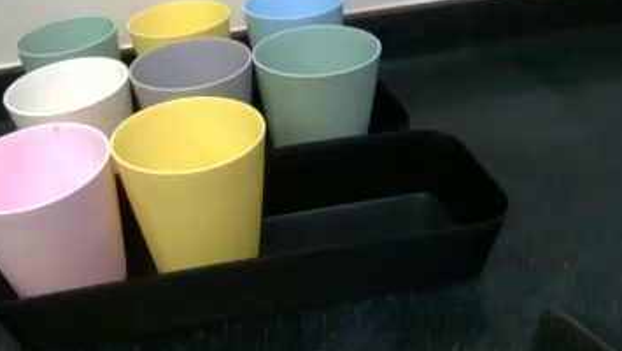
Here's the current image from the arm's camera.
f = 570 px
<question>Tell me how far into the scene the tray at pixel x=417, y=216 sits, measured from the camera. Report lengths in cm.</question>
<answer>approximately 35.8 centimeters</answer>
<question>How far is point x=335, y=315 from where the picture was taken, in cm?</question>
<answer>approximately 29.7 centimeters</answer>
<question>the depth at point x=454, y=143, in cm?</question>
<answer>approximately 35.0 centimeters</answer>
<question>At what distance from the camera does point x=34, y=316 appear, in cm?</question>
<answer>approximately 25.9 centimeters</answer>
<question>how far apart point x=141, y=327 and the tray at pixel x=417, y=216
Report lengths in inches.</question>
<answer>approximately 6.9 inches</answer>
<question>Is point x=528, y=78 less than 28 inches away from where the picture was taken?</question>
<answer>yes</answer>
